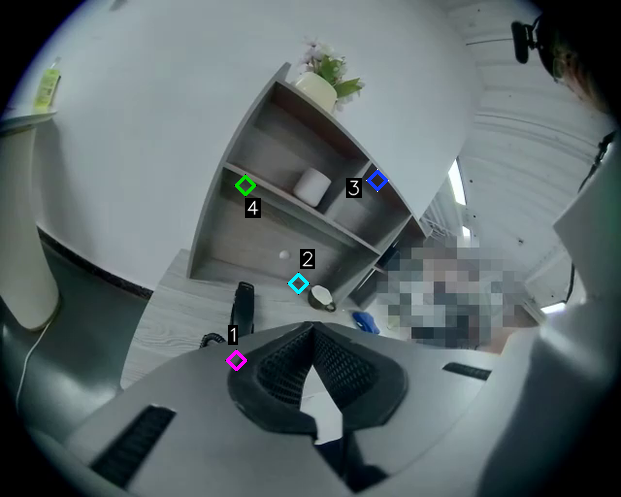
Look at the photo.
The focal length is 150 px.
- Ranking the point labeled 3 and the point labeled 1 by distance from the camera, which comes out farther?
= point labeled 3
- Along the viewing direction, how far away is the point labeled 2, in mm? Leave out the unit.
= 692
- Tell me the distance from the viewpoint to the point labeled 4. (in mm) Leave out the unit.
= 398
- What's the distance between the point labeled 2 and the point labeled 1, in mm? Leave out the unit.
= 652
